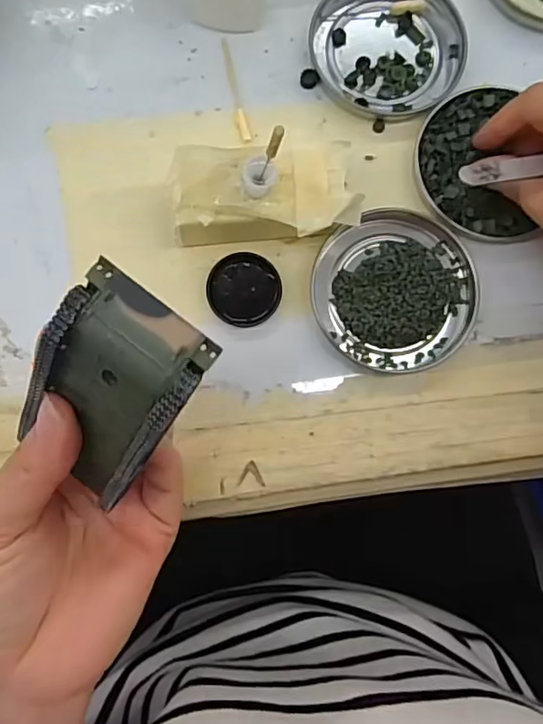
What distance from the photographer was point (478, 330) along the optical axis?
0.287m

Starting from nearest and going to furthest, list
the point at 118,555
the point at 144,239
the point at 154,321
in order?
the point at 154,321 < the point at 118,555 < the point at 144,239

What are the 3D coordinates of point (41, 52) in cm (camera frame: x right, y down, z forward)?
(-12.0, -16.2, 28.0)

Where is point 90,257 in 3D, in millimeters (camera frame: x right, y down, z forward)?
(-90, -52, 272)

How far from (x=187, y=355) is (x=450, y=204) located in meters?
0.191

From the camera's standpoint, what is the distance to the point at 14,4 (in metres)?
0.280

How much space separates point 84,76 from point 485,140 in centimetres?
20.5

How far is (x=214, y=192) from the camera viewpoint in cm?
25.1

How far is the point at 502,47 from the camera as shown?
302 mm

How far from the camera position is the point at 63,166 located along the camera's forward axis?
0.904 ft

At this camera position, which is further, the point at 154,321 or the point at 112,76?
the point at 112,76

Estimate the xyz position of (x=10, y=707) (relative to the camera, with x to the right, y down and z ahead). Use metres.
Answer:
(-0.094, 0.123, 0.202)

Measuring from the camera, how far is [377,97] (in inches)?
11.58

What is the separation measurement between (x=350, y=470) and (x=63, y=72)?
0.249m

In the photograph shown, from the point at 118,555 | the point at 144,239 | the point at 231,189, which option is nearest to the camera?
the point at 118,555

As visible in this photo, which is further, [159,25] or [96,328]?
[159,25]

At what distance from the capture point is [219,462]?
27.0 cm

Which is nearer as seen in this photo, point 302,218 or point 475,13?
point 302,218

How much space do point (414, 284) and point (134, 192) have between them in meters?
0.146

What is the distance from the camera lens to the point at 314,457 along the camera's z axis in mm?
274

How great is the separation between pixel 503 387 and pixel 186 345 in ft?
0.612

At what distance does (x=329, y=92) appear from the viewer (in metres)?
0.290

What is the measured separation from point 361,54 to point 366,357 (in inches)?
6.31
